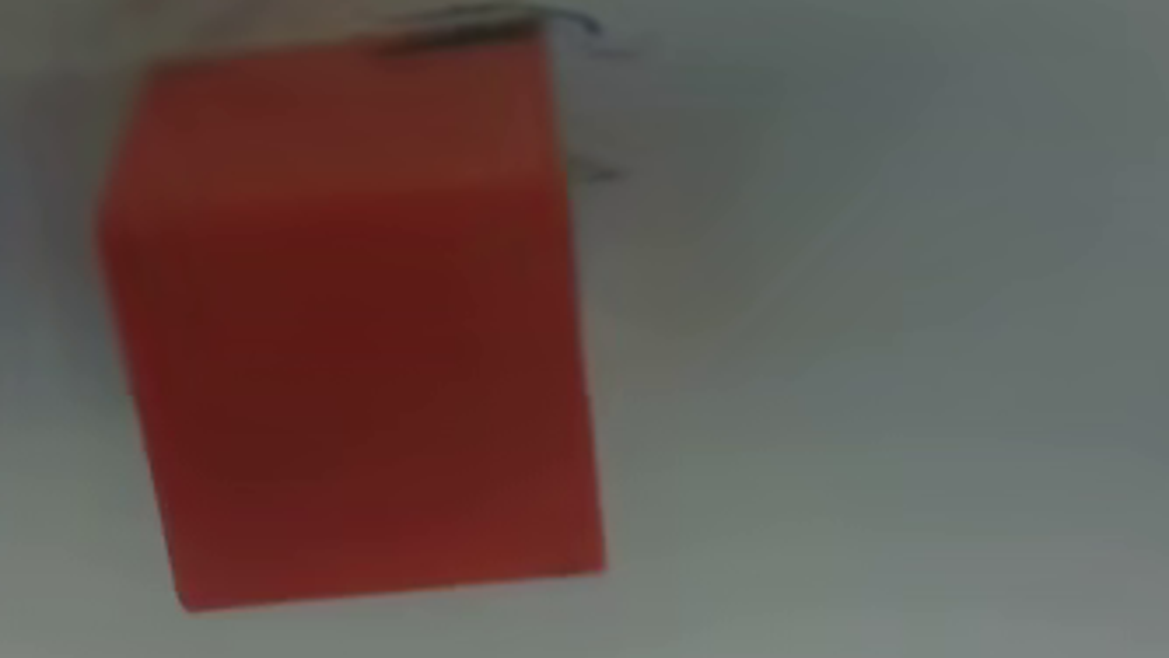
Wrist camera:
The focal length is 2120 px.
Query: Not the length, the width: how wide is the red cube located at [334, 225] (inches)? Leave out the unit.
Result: 1.5
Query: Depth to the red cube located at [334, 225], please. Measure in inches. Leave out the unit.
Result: 7.0
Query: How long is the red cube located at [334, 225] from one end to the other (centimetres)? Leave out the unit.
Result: 5.5
